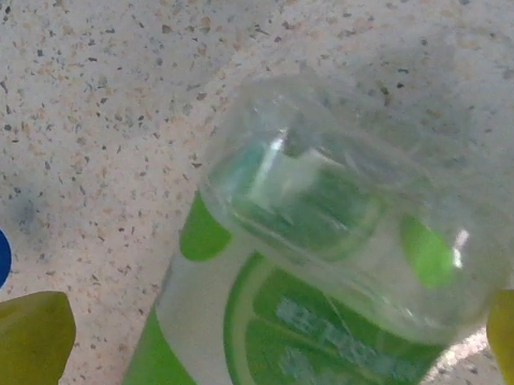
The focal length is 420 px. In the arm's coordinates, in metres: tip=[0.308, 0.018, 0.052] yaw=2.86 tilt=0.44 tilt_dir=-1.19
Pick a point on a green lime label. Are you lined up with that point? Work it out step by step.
Green lime label: at (300, 351)
Spot straight below the gripper: (279, 312)
Offset right in the image ≈ 0.009 m
Offset up in the image ≈ 0.003 m
Image right, in the arm's axes = (cos(yaw), sin(yaw)) = (cos(2.86), sin(2.86)) = (-0.961, 0.278)
Image up, in the arm's axes = (-sin(yaw), cos(yaw)) = (-0.278, -0.961)
Move = offset right × image right + offset up × image up = 0.009 × (-0.961, 0.278) + 0.003 × (-0.278, -0.961) = (-0.009, 0.000) m
Target = tip + move = (0.308, 0.018) + (-0.009, 0.000) = (0.299, 0.018) m
Length of the move = √((-0.009)² + 0.000²) = 0.009 m
Lined up (within 0.02 m)? 0.009 < 0.02, so yes
